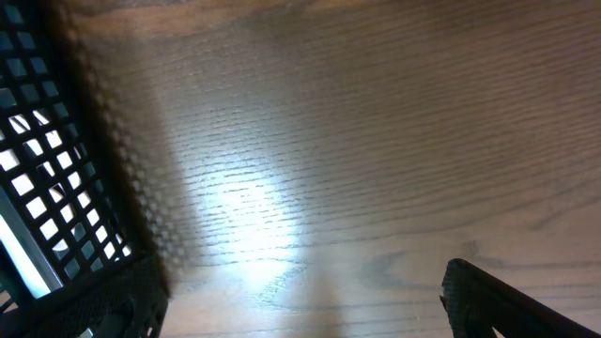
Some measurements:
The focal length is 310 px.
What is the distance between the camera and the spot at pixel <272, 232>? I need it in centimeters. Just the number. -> 23.1
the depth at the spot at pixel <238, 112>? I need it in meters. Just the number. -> 0.196
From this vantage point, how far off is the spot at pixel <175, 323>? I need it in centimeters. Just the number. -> 26.7
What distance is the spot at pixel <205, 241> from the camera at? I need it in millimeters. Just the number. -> 234
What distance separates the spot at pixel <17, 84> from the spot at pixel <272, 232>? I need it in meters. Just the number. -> 0.170
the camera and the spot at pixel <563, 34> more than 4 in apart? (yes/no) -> Yes.
